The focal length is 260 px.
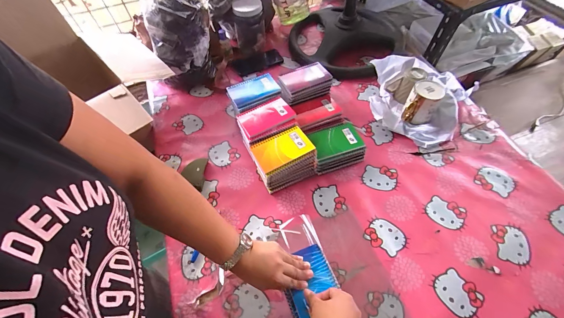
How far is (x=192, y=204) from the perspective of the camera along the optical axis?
0.391 m

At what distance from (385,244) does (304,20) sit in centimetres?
87.5

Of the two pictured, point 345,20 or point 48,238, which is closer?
point 48,238

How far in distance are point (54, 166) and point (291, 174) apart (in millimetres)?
456

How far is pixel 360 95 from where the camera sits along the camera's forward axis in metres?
0.812

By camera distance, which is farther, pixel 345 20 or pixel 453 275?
pixel 345 20

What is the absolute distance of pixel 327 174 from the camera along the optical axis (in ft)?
2.168

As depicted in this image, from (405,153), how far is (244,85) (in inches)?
18.63

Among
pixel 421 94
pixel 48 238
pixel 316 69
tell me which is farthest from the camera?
pixel 316 69

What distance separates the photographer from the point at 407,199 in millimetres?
616

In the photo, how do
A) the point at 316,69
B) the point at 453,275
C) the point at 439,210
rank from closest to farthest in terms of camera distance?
the point at 453,275
the point at 439,210
the point at 316,69

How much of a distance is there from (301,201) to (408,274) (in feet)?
0.867

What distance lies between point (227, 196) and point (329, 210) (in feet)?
0.809

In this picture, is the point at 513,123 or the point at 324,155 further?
the point at 513,123

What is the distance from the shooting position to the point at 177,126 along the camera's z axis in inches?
30.24

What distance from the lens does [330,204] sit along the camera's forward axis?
625mm

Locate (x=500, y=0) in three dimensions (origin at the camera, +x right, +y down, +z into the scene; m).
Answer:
(0.649, -0.470, 0.781)

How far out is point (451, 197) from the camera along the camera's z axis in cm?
61.2

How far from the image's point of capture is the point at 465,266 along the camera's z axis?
0.529 meters

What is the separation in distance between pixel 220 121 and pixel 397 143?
19.56 inches

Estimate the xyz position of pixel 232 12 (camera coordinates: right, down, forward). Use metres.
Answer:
(-0.160, -0.470, 0.847)

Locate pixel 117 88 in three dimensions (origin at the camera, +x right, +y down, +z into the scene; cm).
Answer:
(-38.8, -16.6, 62.1)

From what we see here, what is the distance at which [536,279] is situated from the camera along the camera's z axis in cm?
51.1
